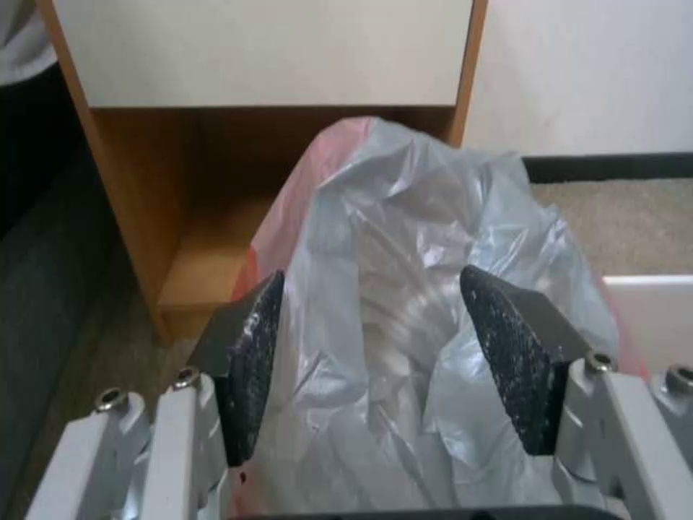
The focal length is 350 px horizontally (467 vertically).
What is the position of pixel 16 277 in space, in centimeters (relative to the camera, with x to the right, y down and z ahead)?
(-39.0, 1.2, 40.9)

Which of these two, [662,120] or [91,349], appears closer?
[91,349]

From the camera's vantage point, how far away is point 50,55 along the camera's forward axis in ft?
1.202

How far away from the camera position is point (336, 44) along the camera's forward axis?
0.329 m

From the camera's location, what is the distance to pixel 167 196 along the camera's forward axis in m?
0.505

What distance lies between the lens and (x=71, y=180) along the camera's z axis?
0.491 m

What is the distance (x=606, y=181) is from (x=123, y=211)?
934 mm

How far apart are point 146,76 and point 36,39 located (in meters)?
0.140

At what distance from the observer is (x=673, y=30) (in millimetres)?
670

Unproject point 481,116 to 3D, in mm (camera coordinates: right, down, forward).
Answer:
(280, -230, 730)

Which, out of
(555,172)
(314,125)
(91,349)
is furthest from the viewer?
(555,172)

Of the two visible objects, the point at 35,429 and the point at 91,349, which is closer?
the point at 35,429

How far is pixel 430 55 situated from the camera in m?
0.339

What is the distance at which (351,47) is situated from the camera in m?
0.331

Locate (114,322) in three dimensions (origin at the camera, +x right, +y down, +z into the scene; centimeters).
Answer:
(-35.2, 6.6, 52.7)

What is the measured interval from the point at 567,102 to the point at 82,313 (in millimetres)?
930

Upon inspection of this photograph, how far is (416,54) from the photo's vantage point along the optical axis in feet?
1.109

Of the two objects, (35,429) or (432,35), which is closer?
(432,35)

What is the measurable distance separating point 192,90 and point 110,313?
34.4 cm

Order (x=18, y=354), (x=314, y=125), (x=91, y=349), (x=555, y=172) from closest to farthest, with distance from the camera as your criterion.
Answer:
(x=18, y=354), (x=91, y=349), (x=314, y=125), (x=555, y=172)

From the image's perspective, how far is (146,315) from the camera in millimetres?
540

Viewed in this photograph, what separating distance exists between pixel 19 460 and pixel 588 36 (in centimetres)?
100.8

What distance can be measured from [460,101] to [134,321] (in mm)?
510
